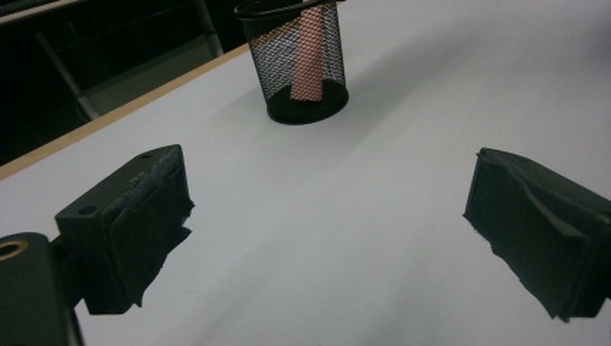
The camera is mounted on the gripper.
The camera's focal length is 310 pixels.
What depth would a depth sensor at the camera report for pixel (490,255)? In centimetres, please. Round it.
around 16cm
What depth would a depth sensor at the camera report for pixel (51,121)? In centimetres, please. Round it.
around 136cm
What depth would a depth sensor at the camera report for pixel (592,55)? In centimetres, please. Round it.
around 28cm
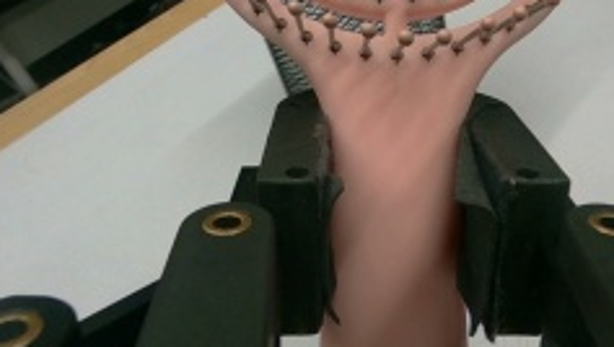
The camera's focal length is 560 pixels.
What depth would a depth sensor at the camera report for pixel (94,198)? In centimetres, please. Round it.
around 31cm
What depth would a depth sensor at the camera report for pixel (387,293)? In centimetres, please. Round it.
around 9cm
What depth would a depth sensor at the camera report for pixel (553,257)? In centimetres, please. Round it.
around 7cm
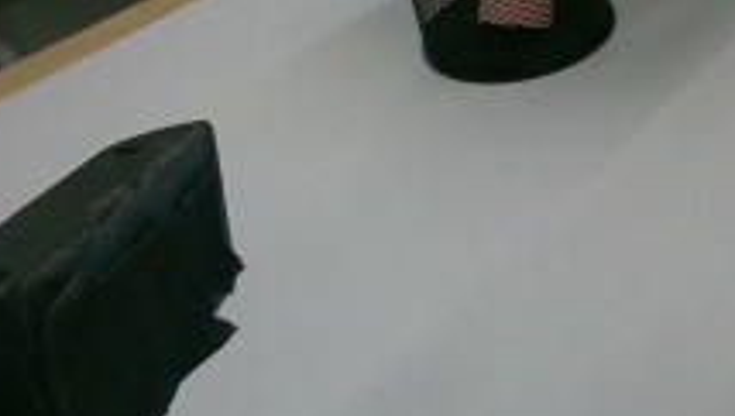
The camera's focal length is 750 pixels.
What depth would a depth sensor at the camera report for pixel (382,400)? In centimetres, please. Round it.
around 19cm
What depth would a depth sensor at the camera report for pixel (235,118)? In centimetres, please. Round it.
around 33cm
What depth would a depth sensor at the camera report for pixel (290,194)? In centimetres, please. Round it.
around 27cm
